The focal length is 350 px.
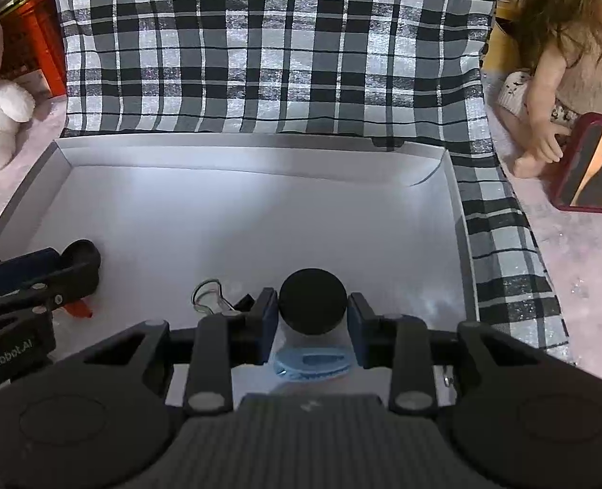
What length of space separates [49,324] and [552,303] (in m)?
0.261

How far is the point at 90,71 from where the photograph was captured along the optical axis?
0.873 feet

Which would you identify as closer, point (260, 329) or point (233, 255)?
point (260, 329)

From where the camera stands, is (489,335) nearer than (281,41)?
Yes

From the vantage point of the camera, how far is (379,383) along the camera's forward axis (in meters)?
0.161

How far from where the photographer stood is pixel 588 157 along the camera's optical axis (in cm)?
18.3

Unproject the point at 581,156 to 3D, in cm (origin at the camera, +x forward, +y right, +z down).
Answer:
(18.3, 19.3, -5.6)

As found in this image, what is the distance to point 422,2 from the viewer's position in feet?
0.729

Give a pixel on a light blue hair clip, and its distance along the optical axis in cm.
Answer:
(310, 363), 16.1 cm

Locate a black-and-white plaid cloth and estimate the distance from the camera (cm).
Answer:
(268, 30), 24.9 cm

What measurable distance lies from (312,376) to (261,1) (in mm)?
269

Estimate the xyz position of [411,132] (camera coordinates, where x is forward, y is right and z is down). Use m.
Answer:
(0.262, 0.088, -0.087)

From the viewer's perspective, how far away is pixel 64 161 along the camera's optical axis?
25.2 cm

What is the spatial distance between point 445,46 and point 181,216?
24.4 centimetres

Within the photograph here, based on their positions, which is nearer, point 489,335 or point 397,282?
point 489,335

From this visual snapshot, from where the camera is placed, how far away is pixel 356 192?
0.224 m

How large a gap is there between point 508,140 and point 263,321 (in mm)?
266

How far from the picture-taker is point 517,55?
0.853 feet

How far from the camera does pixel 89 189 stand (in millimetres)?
242
